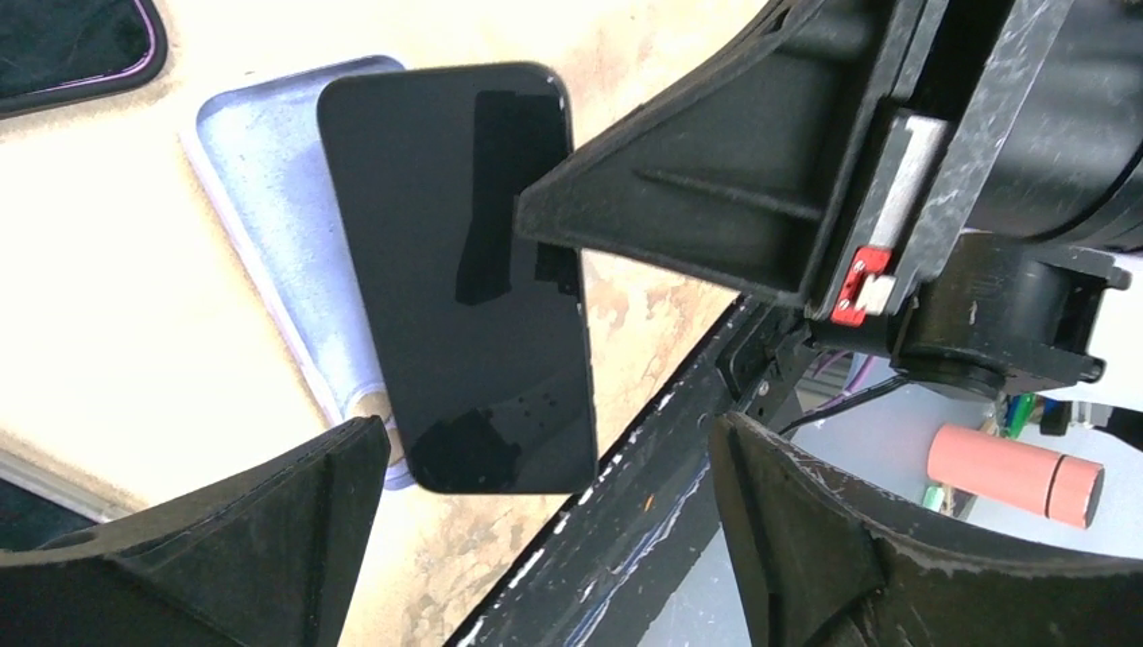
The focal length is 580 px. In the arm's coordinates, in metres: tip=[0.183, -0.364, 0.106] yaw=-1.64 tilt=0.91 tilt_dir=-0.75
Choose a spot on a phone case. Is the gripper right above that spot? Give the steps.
Phone case: pixel (45, 100)
Spot straight below the gripper: (450, 382)
Error right in the picture ≈ -0.091 m
Error up in the picture ≈ 0.080 m
Picture right, in the arm's axes = (cos(yaw), sin(yaw)) = (cos(-1.64), sin(-1.64)) = (-0.069, -0.998)
Picture up, in the arm's axes = (-sin(yaw), cos(yaw)) = (0.998, -0.069)
Move = error right * picture right + error up * picture up = -0.091 * (-0.069, -0.998) + 0.080 * (0.998, -0.069) = (0.086, 0.085) m
Goal = tip + move = (0.183, -0.364) + (0.086, 0.085) = (0.269, -0.279) m
Length of the move = sqrt(0.086^2 + 0.085^2) = 0.121 m
Lined up (within 0.02 m)? 0.121 >= 0.02, so no
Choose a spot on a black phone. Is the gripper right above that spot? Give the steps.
Black phone: pixel (442, 138)
Spot straight below the gripper: (450, 382)
Error right in the picture ≈ -0.009 m
Error up in the picture ≈ 0.074 m
Picture right, in the arm's axes = (cos(yaw), sin(yaw)) = (cos(-1.64), sin(-1.64)) = (-0.069, -0.998)
Picture up, in the arm's axes = (-sin(yaw), cos(yaw)) = (0.998, -0.069)
Move = error right * picture right + error up * picture up = -0.009 * (-0.069, -0.998) + 0.074 * (0.998, -0.069) = (0.074, 0.004) m
Goal = tip + move = (0.183, -0.364) + (0.074, 0.004) = (0.257, -0.360) m
Length of the move = sqrt(0.074^2 + 0.004^2) = 0.074 m
Lined up (within 0.02 m)? 0.074 >= 0.02, so no
